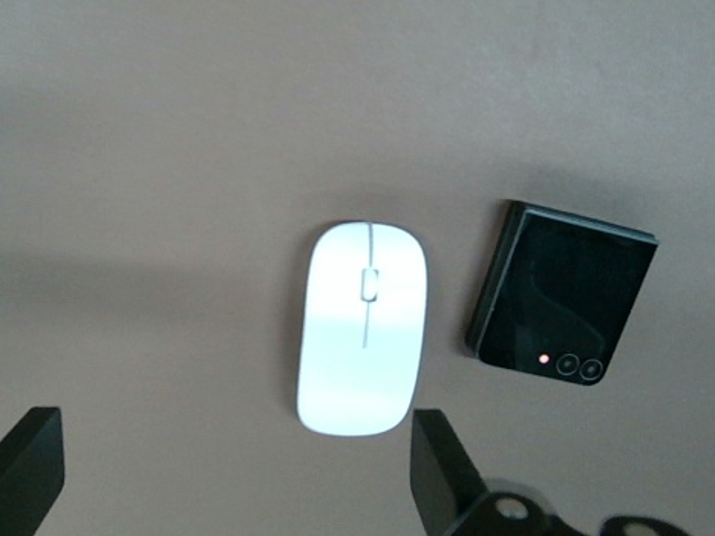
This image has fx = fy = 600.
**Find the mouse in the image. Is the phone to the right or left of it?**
Right

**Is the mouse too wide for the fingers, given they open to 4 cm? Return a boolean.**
True

